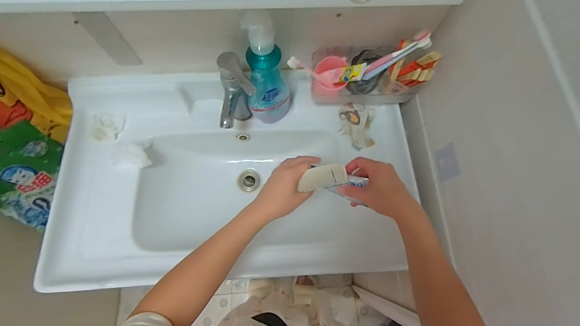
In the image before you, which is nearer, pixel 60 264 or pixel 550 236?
pixel 550 236

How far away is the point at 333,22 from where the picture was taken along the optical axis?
1.836 ft

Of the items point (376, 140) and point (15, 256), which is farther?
point (15, 256)

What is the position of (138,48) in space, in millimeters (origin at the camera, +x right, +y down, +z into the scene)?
(-329, -248, 577)

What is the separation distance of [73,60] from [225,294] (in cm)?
111.8

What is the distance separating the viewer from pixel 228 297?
128.5cm

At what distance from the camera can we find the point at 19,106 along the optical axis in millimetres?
605

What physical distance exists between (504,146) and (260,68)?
432 mm

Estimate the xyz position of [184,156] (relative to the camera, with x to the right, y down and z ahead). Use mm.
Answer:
(-287, -17, 727)

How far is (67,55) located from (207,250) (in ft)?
1.972

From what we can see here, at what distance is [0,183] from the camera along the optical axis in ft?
2.228

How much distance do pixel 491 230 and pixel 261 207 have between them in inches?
14.83

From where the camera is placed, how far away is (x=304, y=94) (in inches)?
26.75

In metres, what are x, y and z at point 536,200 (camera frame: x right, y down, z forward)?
(0.335, 0.051, 0.361)

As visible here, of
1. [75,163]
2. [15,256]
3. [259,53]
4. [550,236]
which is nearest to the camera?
[550,236]

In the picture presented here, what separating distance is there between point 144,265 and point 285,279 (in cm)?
82.6

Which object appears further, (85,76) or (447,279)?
(85,76)

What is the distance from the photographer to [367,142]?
0.677m

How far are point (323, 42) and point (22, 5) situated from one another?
0.495m

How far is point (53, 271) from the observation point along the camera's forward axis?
0.535 metres

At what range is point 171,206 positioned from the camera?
2.223 feet

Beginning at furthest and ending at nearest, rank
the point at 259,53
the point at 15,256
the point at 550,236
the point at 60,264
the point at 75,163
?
the point at 15,256
the point at 75,163
the point at 60,264
the point at 259,53
the point at 550,236

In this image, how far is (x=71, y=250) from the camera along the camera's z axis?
0.562m
